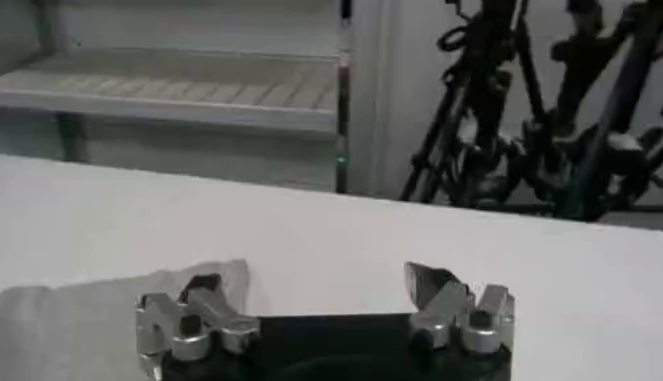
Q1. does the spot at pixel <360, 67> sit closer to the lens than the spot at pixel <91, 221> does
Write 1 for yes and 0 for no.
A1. 0

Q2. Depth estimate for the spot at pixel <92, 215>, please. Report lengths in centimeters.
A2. 39.6 centimeters

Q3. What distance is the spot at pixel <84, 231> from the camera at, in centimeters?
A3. 37.3 centimeters

